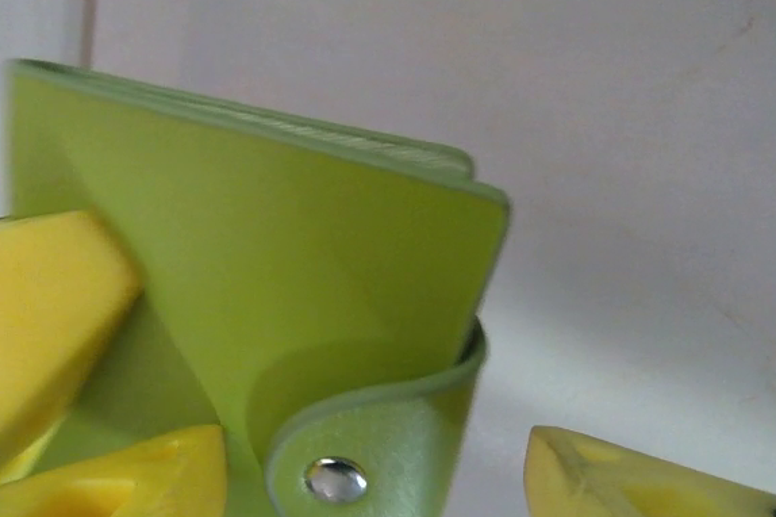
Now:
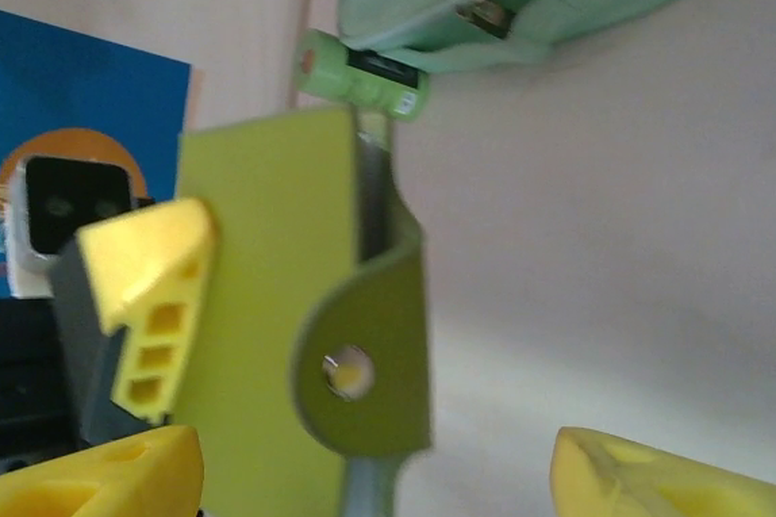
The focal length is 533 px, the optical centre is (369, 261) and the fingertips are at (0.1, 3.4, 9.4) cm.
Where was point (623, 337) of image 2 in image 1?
[536, 265]
